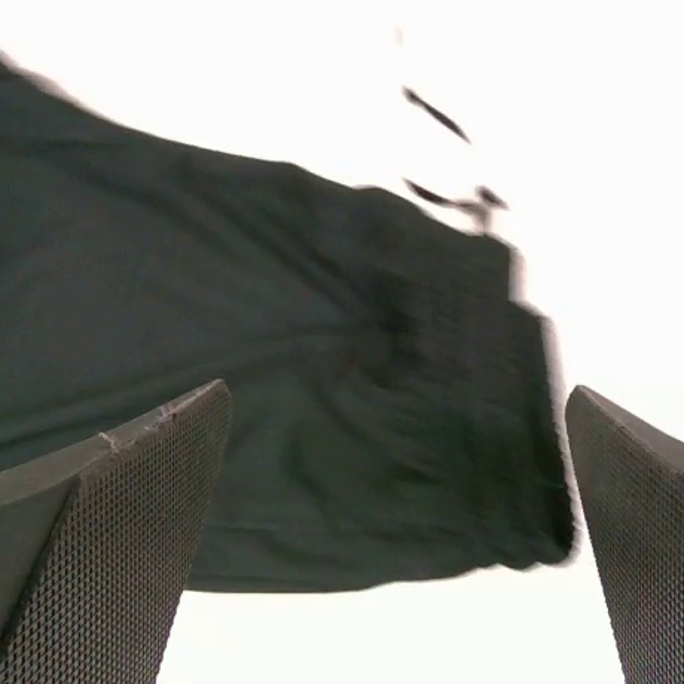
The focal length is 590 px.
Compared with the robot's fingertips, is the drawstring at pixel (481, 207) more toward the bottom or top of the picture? top
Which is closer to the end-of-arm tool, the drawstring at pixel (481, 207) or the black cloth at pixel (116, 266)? the drawstring
